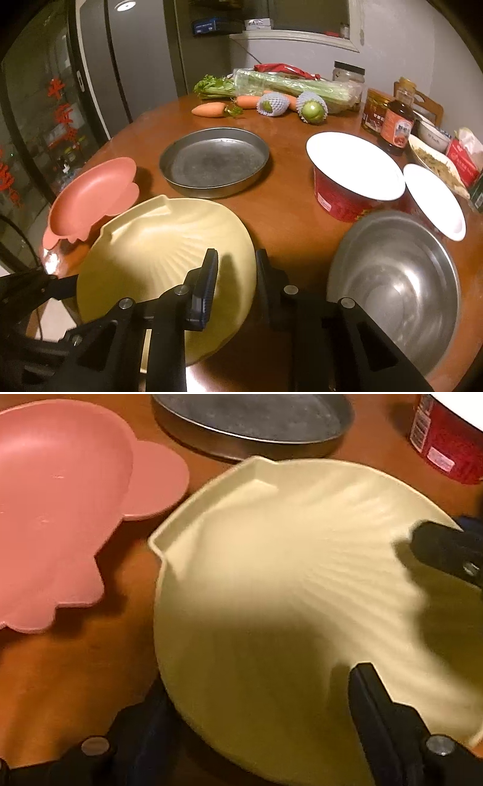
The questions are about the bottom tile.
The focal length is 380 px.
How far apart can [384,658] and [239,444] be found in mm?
126

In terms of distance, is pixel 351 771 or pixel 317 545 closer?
pixel 351 771

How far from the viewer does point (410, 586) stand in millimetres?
159

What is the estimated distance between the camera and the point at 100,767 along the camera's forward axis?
7.3cm

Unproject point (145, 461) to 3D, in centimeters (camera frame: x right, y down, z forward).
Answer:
(-4.3, -5.6, 15.5)

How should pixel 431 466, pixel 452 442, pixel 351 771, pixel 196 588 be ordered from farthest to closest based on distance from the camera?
pixel 431 466
pixel 452 442
pixel 196 588
pixel 351 771

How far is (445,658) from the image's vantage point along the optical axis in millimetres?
141

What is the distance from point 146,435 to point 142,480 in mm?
80

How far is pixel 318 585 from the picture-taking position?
0.16 metres

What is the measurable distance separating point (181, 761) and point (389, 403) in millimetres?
325

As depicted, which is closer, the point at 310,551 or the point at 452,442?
the point at 310,551

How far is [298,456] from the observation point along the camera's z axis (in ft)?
0.65

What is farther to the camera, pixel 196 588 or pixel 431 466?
pixel 431 466

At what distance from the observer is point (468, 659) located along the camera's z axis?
137mm

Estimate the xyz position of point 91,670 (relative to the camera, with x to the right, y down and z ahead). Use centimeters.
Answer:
(-5.6, 3.0, 13.0)

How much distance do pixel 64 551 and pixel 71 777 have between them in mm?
106

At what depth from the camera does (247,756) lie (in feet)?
0.36

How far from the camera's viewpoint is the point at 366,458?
0.760 feet

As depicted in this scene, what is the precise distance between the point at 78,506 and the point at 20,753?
0.11 meters

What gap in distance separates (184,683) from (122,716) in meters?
0.03

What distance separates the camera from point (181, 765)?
0.385 feet

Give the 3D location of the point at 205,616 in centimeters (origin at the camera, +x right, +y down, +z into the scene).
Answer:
(-1.3, 1.0, 13.9)

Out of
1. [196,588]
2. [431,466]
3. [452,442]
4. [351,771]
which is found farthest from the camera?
[431,466]
